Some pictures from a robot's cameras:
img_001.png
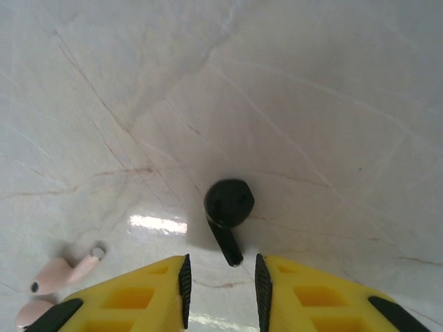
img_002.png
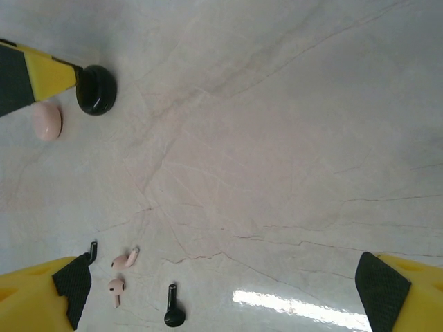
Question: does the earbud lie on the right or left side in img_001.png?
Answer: Left.

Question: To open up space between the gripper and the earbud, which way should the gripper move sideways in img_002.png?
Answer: Right.

